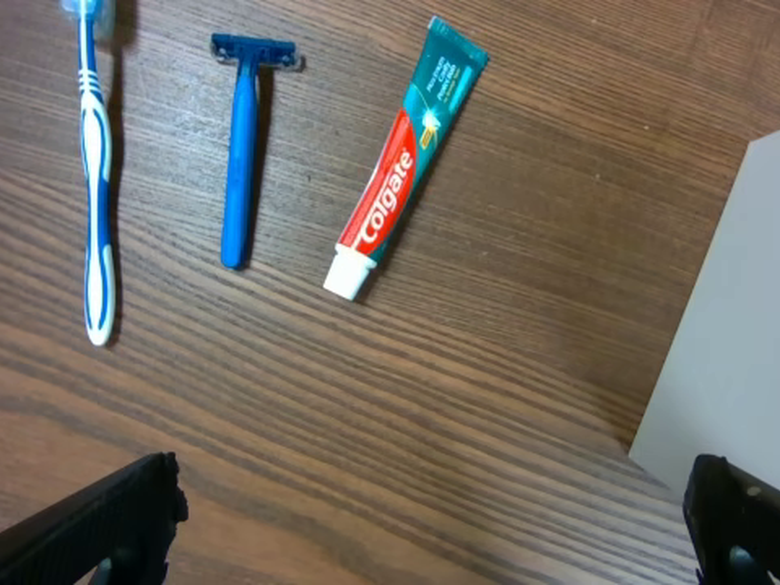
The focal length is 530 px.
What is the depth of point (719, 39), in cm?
28.1
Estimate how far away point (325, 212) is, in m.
0.267
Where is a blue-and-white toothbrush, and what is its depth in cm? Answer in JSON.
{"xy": [95, 156], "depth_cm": 25.0}
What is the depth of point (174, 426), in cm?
26.4
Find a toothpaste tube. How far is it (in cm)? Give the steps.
Location: (452, 62)
Edges: (350, 300), (461, 35)
Apparent size = sqrt((461 - 350)**2 + (300 - 35)**2) = 287 px
Real size ~ 14.3 cm
Distance = focal length * real size / apparent size = 530 * 14.3 / 287 = 26.4 cm
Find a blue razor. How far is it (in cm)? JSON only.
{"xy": [257, 54], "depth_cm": 25.4}
